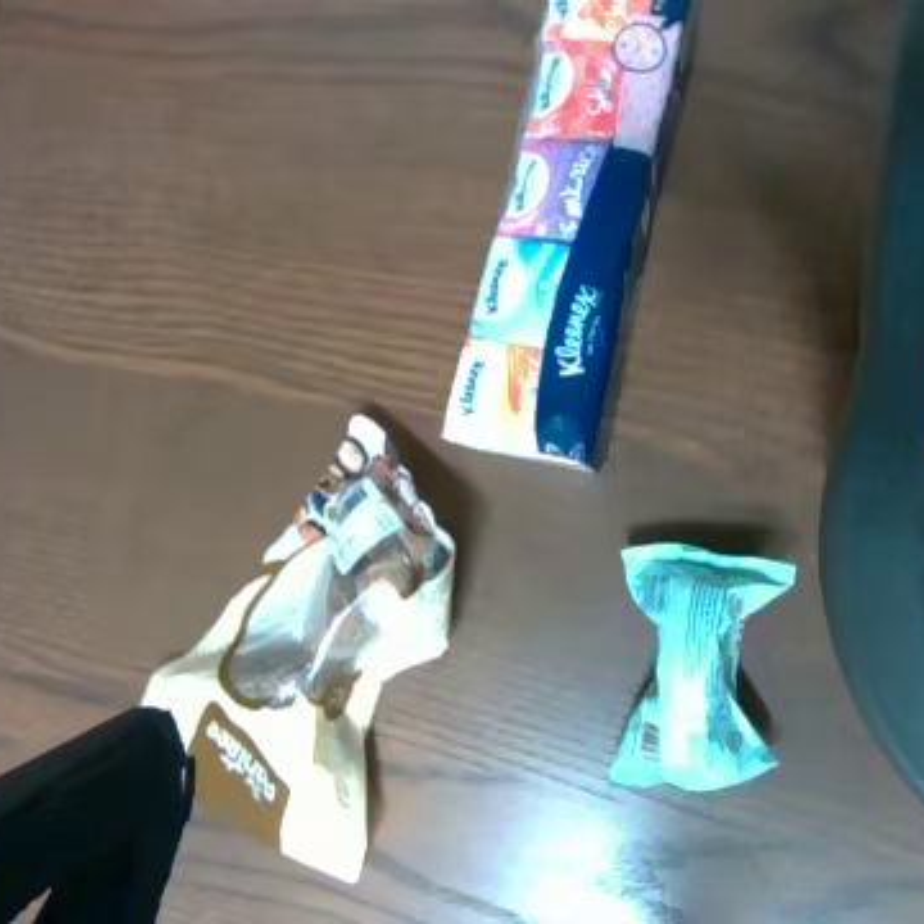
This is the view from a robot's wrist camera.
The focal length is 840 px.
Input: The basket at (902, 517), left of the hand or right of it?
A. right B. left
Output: A
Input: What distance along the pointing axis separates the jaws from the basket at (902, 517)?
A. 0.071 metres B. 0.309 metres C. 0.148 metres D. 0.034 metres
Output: A
